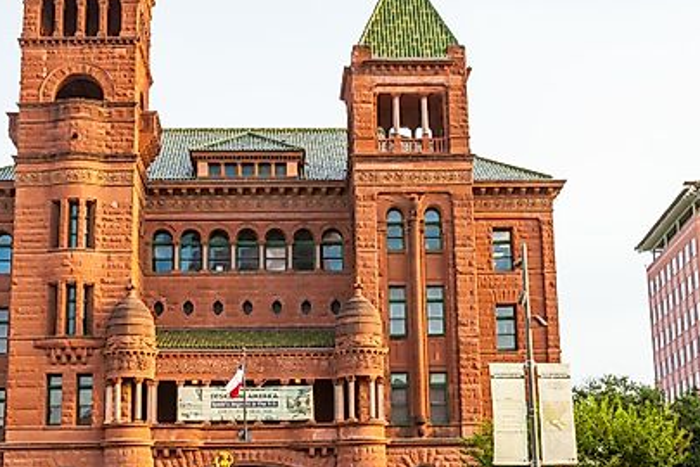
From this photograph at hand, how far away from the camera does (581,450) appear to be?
1298 inches

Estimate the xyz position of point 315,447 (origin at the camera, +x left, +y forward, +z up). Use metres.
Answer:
(1.40, 47.13, -8.61)

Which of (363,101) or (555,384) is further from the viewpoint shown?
(363,101)

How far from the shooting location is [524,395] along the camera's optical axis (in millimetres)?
24462

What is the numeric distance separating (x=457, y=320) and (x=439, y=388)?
117 inches

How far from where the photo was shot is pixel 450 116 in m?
52.4

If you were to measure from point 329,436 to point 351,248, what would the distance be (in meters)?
9.66

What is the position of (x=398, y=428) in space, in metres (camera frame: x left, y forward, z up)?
(-2.03, 49.23, -8.18)

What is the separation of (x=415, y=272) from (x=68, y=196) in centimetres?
1507

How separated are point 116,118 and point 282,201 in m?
8.73

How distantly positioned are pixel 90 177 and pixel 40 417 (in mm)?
10130

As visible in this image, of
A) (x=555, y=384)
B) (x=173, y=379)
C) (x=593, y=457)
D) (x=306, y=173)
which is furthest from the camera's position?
(x=306, y=173)

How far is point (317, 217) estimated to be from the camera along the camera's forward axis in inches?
2123

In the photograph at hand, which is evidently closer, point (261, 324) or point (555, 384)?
point (555, 384)

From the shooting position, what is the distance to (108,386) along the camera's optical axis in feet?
153

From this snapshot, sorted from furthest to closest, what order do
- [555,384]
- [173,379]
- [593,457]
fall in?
1. [173,379]
2. [593,457]
3. [555,384]

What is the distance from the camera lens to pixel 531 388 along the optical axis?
954 inches

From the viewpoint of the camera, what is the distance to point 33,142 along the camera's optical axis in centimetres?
4954

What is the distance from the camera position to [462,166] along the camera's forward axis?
5183 centimetres

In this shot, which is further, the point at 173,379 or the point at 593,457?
the point at 173,379

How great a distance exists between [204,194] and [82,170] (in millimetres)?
6670

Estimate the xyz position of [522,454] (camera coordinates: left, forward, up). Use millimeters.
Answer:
(-3578, 24333, -4570)

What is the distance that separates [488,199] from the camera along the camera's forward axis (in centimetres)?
5475
